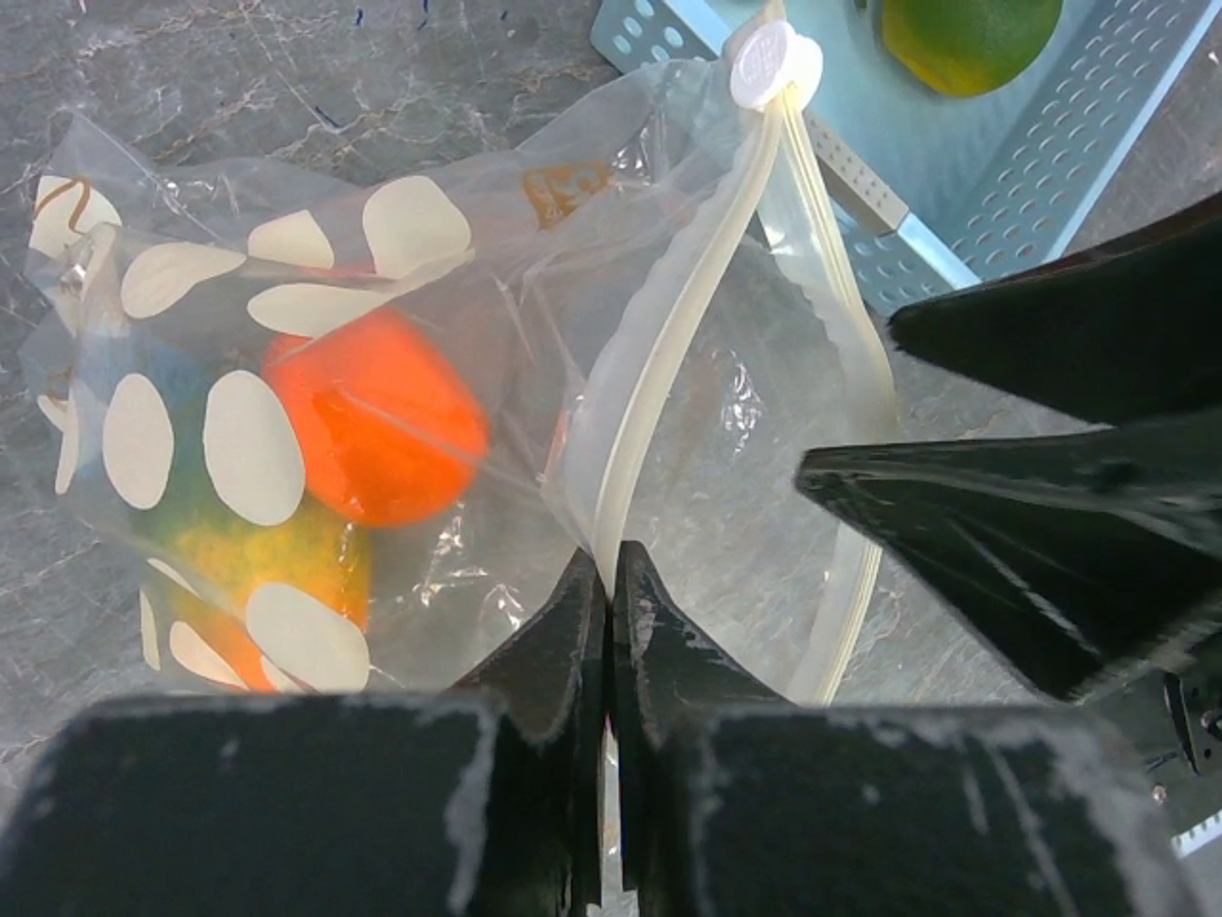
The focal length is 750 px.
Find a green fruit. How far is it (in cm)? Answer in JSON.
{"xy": [961, 46], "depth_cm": 32.7}
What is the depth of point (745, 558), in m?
0.355
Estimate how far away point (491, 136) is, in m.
0.313
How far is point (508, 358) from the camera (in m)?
0.298
